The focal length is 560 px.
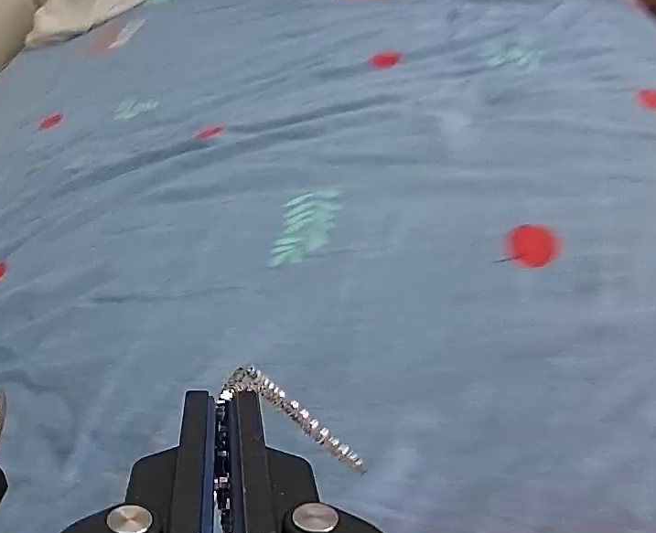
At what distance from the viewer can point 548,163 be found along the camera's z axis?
1.704 feet

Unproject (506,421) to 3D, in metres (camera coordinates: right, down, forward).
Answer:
(0.117, 0.098, 0.342)

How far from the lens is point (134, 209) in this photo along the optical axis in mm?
584

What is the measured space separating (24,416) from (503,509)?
37.2 centimetres

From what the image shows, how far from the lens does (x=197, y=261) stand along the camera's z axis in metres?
0.502

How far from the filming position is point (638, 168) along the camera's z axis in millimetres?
490

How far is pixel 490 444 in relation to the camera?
0.333m

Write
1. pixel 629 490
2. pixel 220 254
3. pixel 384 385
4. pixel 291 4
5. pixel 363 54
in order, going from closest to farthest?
pixel 629 490 → pixel 384 385 → pixel 220 254 → pixel 363 54 → pixel 291 4

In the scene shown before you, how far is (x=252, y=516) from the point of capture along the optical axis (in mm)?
80

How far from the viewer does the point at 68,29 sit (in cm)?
119.9

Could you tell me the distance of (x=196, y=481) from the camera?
0.086 metres

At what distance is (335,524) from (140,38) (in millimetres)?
1139

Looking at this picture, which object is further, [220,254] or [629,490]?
[220,254]

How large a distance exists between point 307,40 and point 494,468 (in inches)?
27.53

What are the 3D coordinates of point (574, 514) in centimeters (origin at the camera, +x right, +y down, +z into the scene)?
(15.1, 14.2, 28.7)

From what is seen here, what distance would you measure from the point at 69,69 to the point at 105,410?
88.6cm

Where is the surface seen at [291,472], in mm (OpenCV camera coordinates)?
(-5, 36, 94)

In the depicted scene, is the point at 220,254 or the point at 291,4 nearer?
the point at 220,254

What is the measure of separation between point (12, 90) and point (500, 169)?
102.4 centimetres

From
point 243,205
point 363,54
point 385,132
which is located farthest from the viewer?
point 363,54

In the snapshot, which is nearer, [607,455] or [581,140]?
[607,455]

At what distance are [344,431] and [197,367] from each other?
0.127 m

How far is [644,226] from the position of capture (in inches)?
17.04
